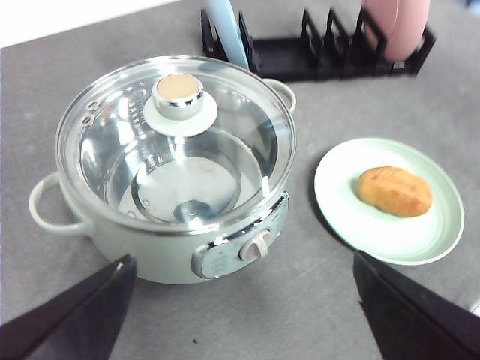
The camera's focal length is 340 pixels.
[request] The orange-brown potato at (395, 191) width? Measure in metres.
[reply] About 0.062 m.
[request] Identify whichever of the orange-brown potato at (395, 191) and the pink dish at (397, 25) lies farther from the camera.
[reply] The pink dish.
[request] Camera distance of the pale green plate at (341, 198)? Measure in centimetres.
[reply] Looks like 48.8 cm.
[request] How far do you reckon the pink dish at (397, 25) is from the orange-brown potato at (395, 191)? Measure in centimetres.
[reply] Somewhere around 30.1 cm.
